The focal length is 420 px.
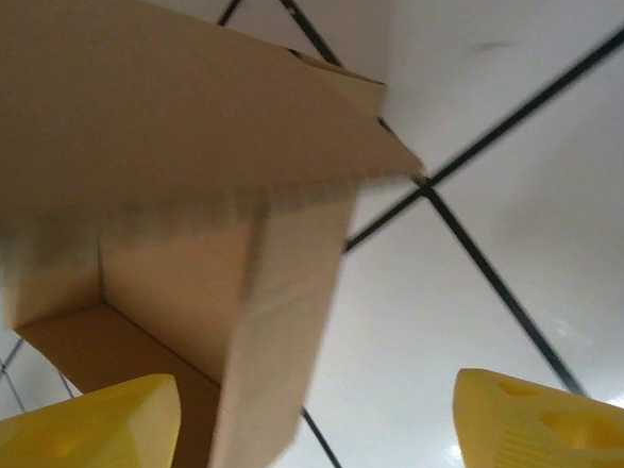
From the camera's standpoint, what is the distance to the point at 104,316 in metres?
0.233

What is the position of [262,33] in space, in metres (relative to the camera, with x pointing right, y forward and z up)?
(-0.018, 0.155, 0.074)

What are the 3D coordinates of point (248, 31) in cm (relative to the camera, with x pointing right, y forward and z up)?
(-2.4, 15.8, 7.6)

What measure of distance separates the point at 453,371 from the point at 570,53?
0.098m

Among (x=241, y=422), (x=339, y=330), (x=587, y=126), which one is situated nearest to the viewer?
(x=587, y=126)

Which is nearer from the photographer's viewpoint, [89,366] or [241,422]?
[241,422]

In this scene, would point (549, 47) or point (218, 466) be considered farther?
point (218, 466)

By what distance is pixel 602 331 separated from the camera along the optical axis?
0.114m

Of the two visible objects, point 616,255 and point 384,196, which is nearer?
point 616,255

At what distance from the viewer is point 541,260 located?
0.389 feet

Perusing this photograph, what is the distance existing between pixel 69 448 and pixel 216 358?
138 mm

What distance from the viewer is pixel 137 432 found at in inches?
2.93

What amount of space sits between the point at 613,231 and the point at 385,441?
0.106 m

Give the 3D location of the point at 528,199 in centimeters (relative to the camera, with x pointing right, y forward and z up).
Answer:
(6.0, 11.8, 1.0)

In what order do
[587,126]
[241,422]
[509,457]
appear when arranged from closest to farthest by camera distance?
[509,457]
[587,126]
[241,422]

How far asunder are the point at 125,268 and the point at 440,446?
0.175 metres

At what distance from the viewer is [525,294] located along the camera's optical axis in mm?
122

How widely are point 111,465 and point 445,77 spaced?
0.124 meters

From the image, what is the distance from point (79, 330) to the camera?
0.217 m

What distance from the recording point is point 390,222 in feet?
0.463

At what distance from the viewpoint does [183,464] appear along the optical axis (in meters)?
0.157

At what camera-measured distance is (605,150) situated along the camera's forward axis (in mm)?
106
